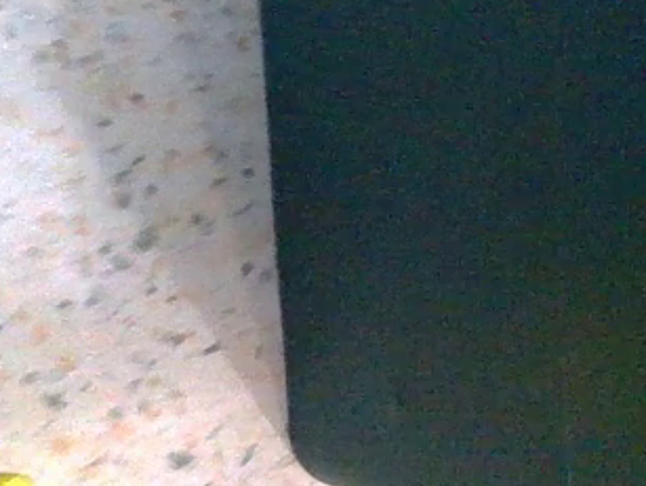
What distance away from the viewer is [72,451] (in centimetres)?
12.0

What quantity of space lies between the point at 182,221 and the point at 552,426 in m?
0.063

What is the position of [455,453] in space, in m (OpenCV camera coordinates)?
(0.018, 0.028, 0.109)

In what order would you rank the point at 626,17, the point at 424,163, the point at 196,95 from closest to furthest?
the point at 626,17
the point at 424,163
the point at 196,95

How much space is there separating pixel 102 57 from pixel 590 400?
8.0cm

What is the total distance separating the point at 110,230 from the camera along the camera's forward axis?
12.1 centimetres

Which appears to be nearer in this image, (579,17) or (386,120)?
(579,17)

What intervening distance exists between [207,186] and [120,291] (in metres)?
0.021

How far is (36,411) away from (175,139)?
44 millimetres

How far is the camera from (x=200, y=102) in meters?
0.128

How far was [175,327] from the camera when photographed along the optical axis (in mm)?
129

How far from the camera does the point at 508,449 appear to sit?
0.102m

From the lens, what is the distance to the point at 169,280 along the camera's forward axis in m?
0.127

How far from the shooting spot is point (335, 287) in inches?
4.97

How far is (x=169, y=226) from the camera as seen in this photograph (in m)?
0.126

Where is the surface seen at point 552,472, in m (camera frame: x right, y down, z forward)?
(0.027, 0.027, 0.096)

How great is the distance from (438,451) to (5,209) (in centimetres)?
6.7

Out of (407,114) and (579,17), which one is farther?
(407,114)

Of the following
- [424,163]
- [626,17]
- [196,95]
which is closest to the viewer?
[626,17]

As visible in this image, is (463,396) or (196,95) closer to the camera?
(463,396)

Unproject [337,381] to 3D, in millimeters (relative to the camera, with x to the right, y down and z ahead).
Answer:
(2, 22, 129)

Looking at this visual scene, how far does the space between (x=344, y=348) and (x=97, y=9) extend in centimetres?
6.1

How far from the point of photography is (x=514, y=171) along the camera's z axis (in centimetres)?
9.4
